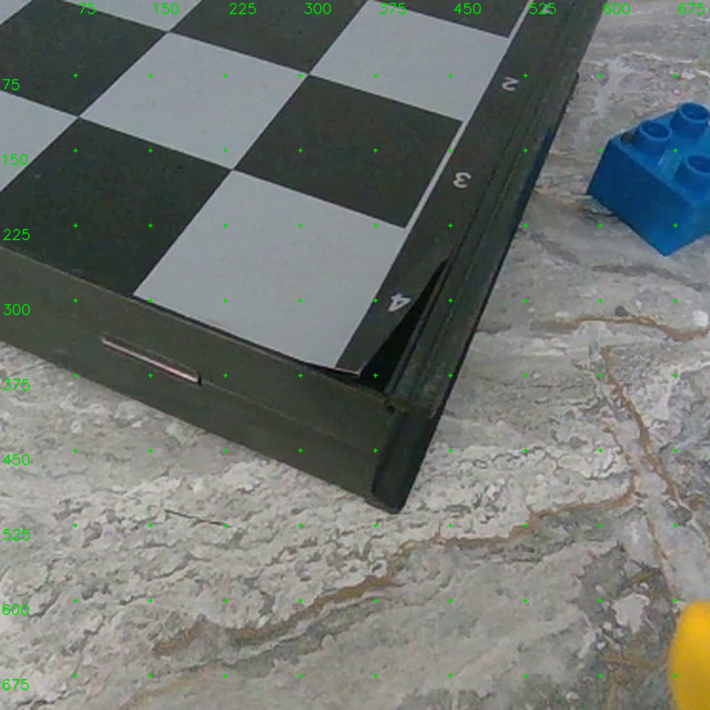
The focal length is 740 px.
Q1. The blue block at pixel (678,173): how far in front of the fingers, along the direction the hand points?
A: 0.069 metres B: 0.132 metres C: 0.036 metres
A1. B

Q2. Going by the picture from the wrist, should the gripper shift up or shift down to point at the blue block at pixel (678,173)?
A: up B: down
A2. A

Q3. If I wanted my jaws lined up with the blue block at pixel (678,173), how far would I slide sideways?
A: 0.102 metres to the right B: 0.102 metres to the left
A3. A

